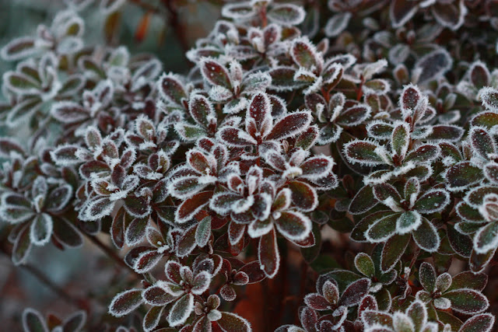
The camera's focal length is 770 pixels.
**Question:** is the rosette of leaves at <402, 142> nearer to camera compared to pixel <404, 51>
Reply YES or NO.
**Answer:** YES

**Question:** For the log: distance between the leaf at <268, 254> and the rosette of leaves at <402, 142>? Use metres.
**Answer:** 0.069 metres or so.

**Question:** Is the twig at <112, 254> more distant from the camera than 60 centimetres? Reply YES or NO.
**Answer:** NO

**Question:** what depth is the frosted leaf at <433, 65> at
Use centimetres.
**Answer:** I'd estimate 39.9 centimetres.

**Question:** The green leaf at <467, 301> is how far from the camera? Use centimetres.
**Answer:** Depth: 30.3 centimetres.

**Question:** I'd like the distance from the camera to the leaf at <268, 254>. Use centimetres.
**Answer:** Roughly 29.2 centimetres from the viewpoint.

